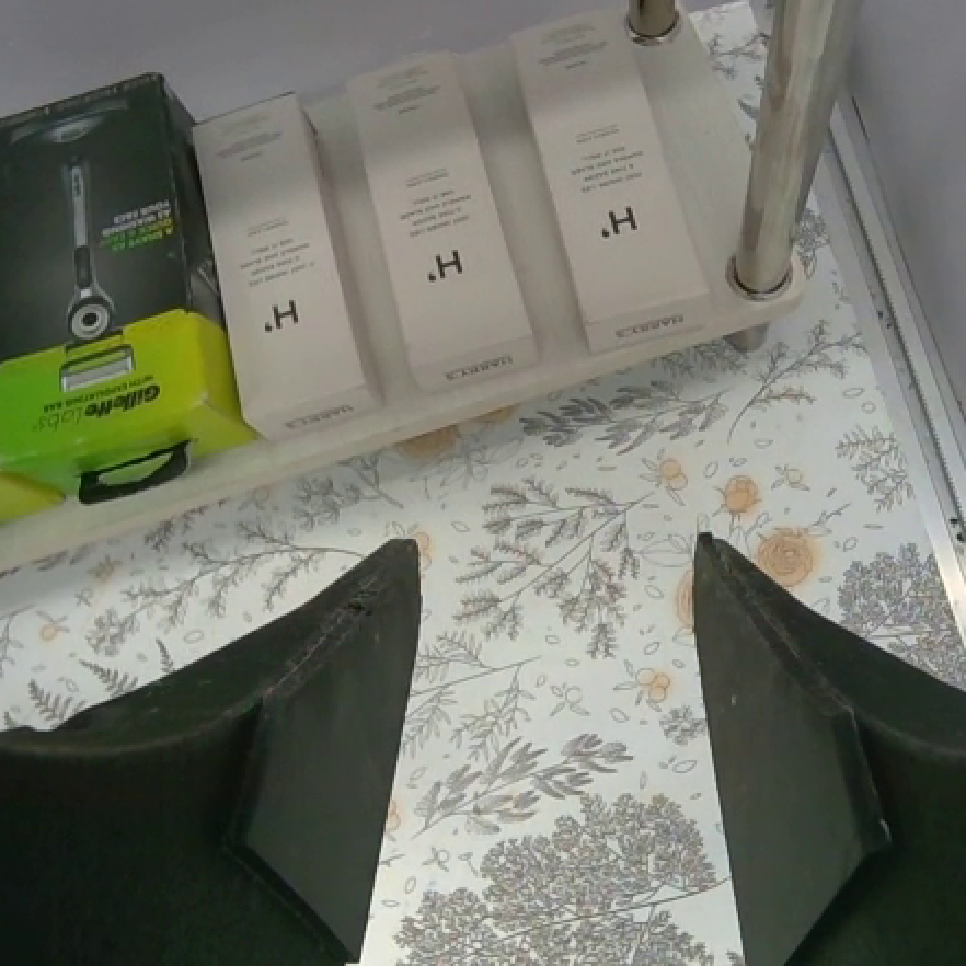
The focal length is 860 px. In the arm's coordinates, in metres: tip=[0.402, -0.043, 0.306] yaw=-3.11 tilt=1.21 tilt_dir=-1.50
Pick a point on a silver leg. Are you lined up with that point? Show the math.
Silver leg: pixel (653, 14)
Spot straight below the gripper: (625, 683)
Offset right in the picture ≈ 0.026 m
Offset up in the picture ≈ 0.323 m
Picture right, in the arm's axes = (cos(yaw), sin(yaw)) = (cos(-3.11), sin(-3.11)) = (-1.000, -0.032)
Picture up, in the arm's axes = (-sin(yaw), cos(yaw)) = (0.032, -1.000)
Move = offset right × picture right + offset up × picture up = 0.026 × (-1.000, -0.032) + 0.323 × (0.032, -1.000) = (-0.016, -0.324) m
Goal = tip + move = (0.402, -0.043) + (-0.016, -0.324) = (0.386, -0.367) m
Length of the move = √((-0.016)² + (-0.324)²) = 0.324 m
Lined up (within 0.02 m)? 0.324 ≥ 0.02, so no
